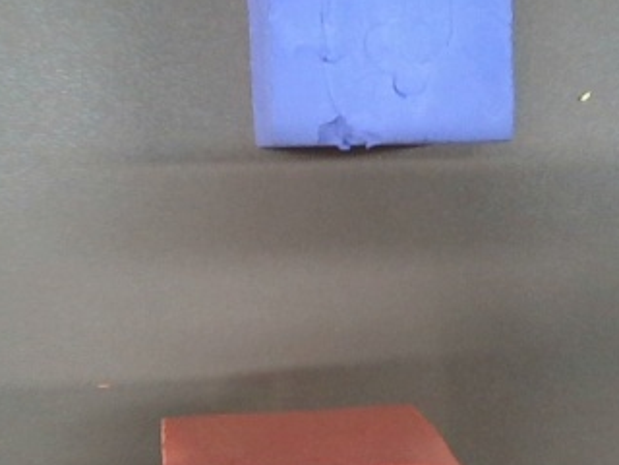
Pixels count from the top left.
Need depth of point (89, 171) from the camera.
9.2 inches
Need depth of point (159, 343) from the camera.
9.5 inches
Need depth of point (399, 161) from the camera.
9.6 inches
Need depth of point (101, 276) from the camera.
9.3 inches
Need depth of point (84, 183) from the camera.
9.2 inches
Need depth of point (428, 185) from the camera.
9.7 inches
